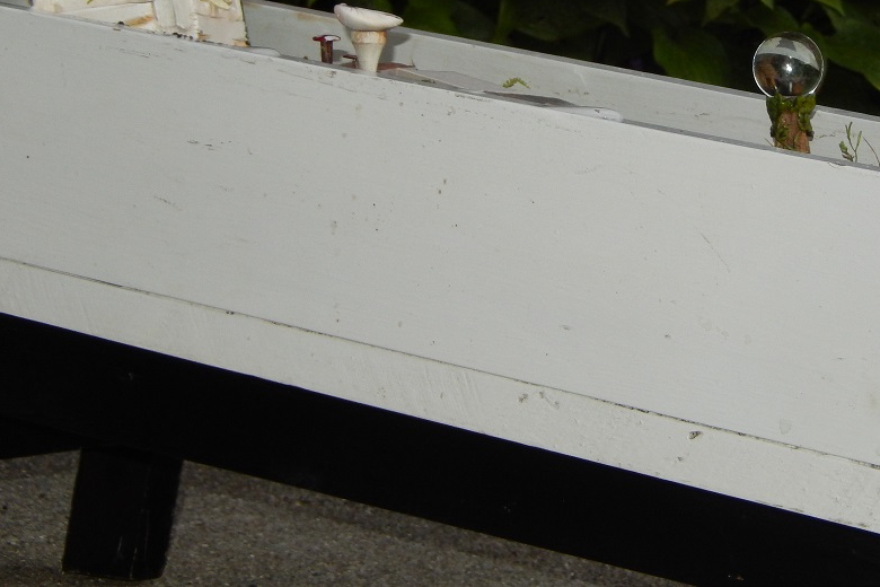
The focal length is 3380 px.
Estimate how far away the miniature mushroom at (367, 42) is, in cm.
120.3
